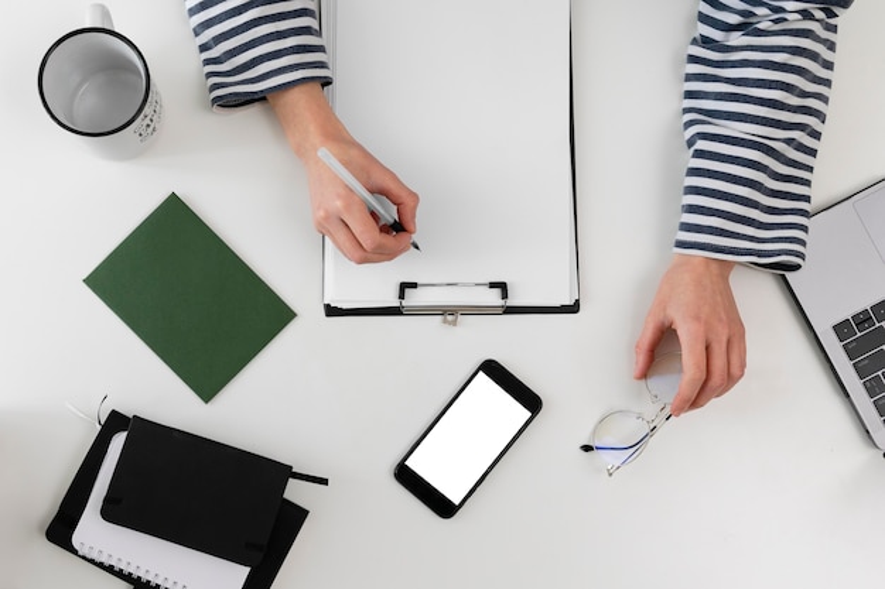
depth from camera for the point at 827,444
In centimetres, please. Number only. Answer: 116.7
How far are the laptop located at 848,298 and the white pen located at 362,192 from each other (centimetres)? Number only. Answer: 44.9
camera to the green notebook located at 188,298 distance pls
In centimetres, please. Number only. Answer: 112.6
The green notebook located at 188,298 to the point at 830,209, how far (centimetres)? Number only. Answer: 58.4
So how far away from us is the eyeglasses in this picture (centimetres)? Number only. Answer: 115.4
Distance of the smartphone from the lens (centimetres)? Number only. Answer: 113.7
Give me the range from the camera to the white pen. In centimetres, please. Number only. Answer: 107.7
